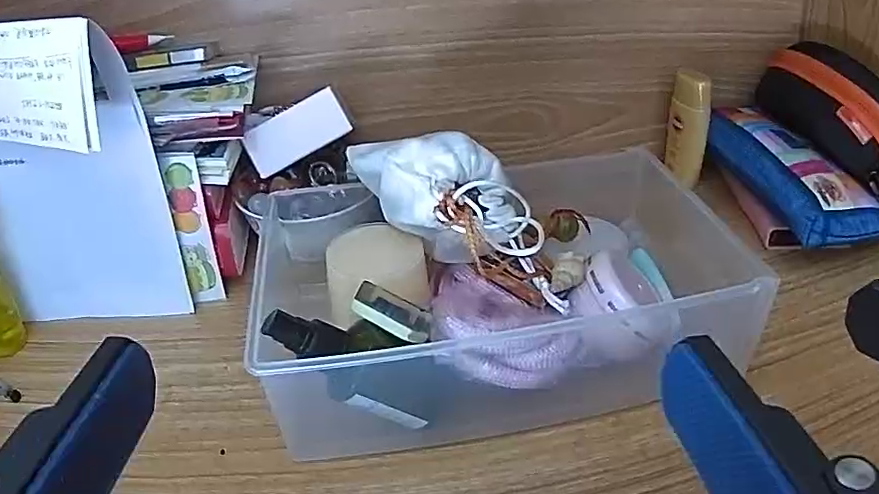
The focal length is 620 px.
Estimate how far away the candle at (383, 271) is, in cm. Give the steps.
Physical size ~ 5.2 cm
Endpoints: (327, 280), (426, 266)
Size in pixels = sqrt((426 - 327)**2 + (280 - 266)**2) = 100 px
Depth = focal length * physical size / size in pixels = 620 * 5.2 / 100 = 32.2 cm
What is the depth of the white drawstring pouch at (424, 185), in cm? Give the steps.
Physical size ~ 5.9 cm
Endpoints: (393, 224), (464, 135)
Size in pixels = sqrt((464 - 393)**2 + (224 - 135)**2) = 114 px
Depth = focal length * physical size / size in pixels = 620 * 5.9 / 114 = 32.1 cm
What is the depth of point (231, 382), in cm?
33.2
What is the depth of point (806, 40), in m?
0.45
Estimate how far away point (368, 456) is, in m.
0.28
